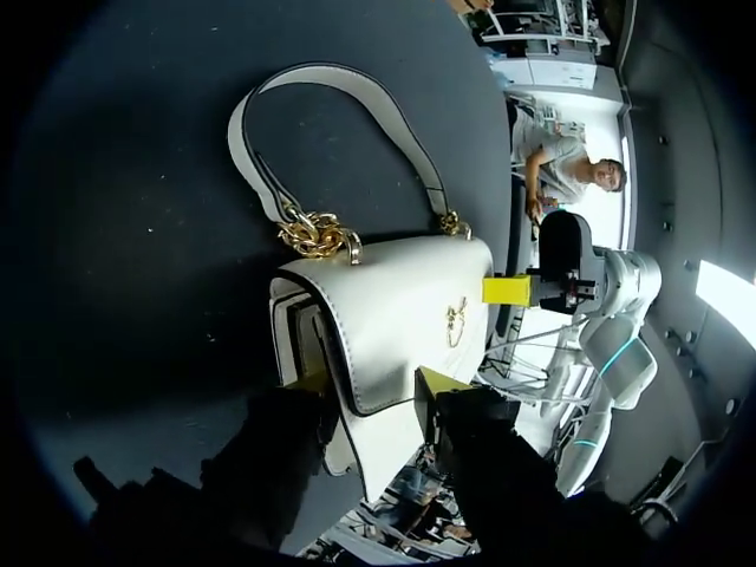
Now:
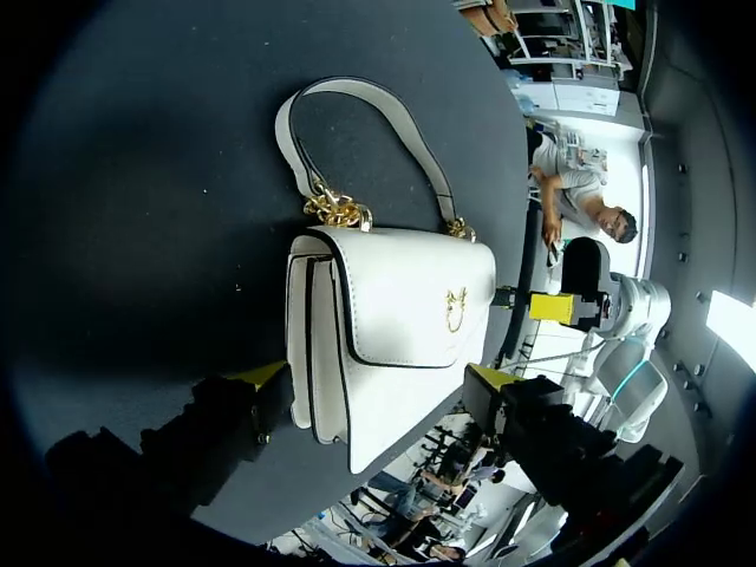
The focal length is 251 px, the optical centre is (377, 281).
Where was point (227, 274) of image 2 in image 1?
[196, 323]
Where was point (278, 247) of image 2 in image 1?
[251, 282]
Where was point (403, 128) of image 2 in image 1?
[385, 116]
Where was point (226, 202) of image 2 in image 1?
[179, 238]
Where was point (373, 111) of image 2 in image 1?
[350, 100]
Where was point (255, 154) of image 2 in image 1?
[208, 170]
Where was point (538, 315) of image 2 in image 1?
moved
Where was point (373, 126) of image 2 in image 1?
[351, 117]
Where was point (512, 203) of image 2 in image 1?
[497, 185]
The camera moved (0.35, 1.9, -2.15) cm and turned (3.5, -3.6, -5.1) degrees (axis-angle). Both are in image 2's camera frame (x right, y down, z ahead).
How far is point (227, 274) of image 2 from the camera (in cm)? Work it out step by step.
Same point in image 1: (196, 323)
Lens distortion: too large to triangulate
Depth by eye ~ 10.6 cm
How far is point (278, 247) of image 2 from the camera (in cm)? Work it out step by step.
Same point in image 1: (251, 282)
Lens distortion: too large to triangulate
Depth by eye ~ 12.4 cm
